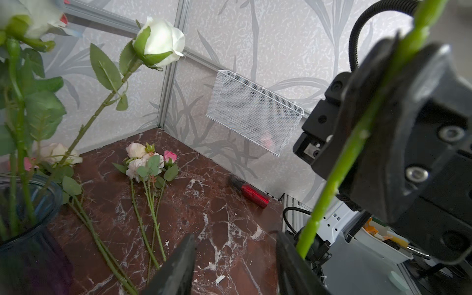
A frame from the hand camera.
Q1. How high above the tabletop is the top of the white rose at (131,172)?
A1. It reaches 6.6 cm.

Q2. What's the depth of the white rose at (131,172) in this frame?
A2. That's 51.5 cm.

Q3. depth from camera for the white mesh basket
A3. 69.2 cm from the camera.

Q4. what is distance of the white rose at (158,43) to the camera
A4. Close to 21.2 cm.

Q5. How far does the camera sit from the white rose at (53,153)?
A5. I'd estimate 44.3 cm.

